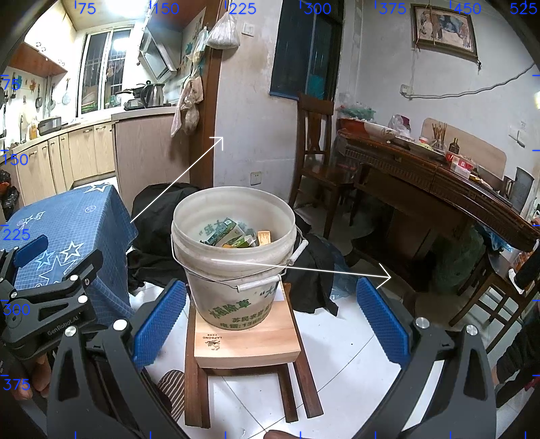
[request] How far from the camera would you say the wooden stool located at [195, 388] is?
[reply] Around 34.1 centimetres.
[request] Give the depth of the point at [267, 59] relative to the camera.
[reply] Around 94.8 centimetres.
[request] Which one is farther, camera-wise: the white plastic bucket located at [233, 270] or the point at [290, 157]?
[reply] The point at [290, 157].
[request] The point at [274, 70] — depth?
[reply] Around 102.9 centimetres.
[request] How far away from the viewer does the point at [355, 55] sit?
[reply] Around 129.9 centimetres.
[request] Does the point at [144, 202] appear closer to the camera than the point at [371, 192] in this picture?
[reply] Nope.
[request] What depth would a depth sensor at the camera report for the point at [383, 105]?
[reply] Around 133.9 centimetres.
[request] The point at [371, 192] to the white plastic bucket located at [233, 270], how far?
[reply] Around 61.0 centimetres.
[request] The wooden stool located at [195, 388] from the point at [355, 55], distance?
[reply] Around 233.4 centimetres.
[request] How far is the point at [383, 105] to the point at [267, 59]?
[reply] Around 104.3 centimetres.
